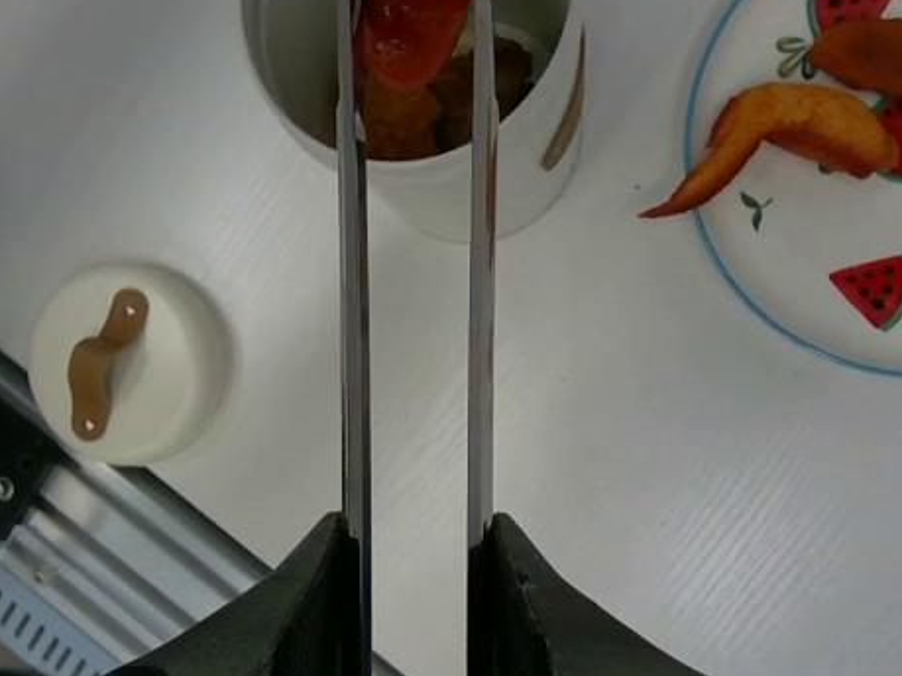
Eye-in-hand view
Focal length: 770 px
Q1. Tell me the width of the round white lid @ [164, 374] in the real world. (Unit: centimetres) Tell me briefly.
A1. Around 10.6 cm, I'd say.

